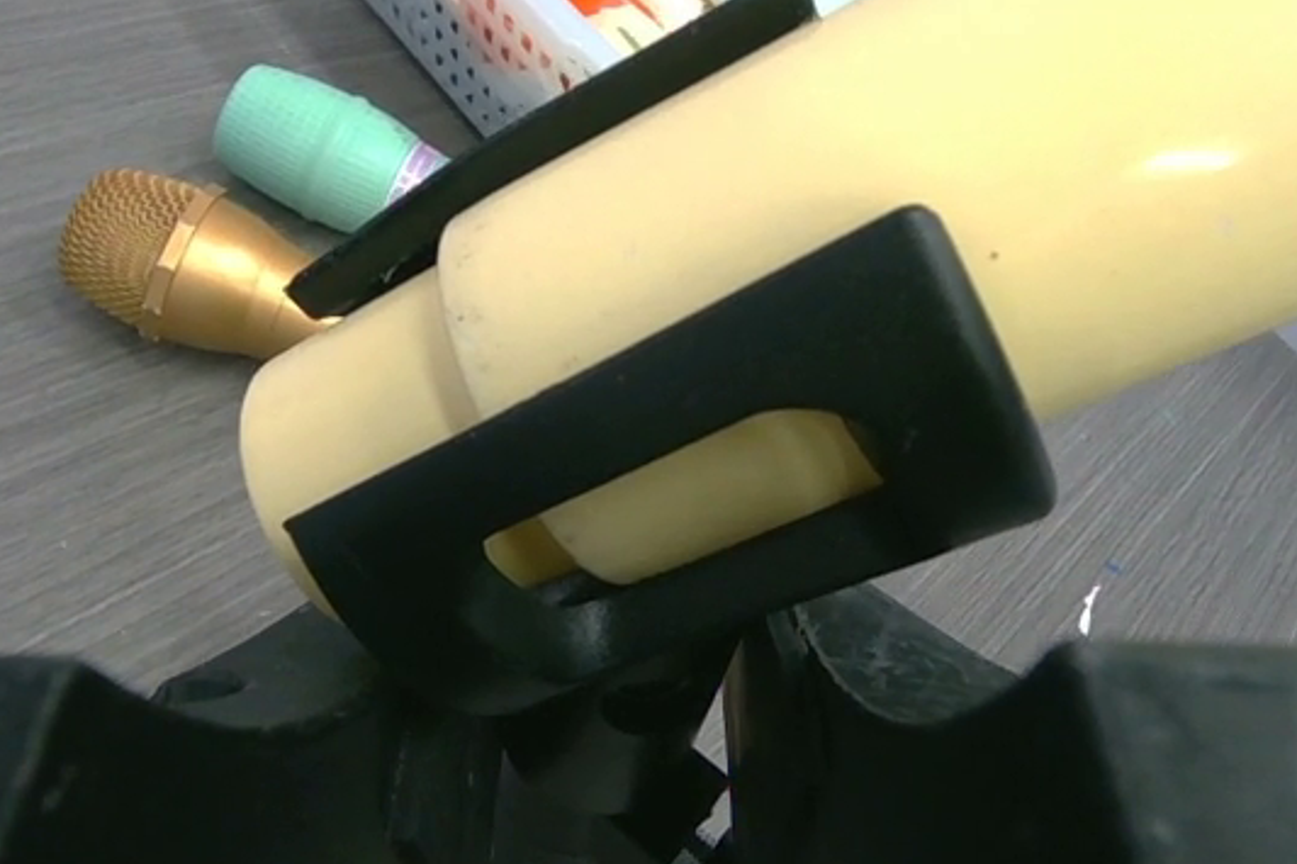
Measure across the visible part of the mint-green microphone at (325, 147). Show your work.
Real span ≈ 4.2 cm
Edges: (290, 206), (355, 97)
Apparent span = √((355 - 290)² + (206 - 97)²) = 127 px
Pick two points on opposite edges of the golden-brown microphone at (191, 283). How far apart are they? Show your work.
Real span ≈ 4.5 cm
Edges: (178, 343), (213, 188)
Apparent span = √((213 - 178)² + (343 - 188)²) = 159 px
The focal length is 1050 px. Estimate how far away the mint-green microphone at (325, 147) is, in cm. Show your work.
Distance = focal length · real span / apparent span = 1050 · 4.2 / 127 = 34.7 cm
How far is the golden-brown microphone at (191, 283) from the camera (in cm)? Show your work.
Distance = focal length · real span / apparent span = 1050 · 4.5 / 159 = 29.7 cm
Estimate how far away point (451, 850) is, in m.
0.098
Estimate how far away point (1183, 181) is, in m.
0.061
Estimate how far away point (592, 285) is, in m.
0.070
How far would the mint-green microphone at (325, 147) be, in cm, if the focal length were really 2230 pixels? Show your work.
Distance = focal length · real span / apparent span = 2230 · 4.2 / 127 = 73.7 cm
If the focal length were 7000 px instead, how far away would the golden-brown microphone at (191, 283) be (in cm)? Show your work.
Distance = focal length · real span / apparent span = 7000 · 4.5 / 159 = 198.1 cm
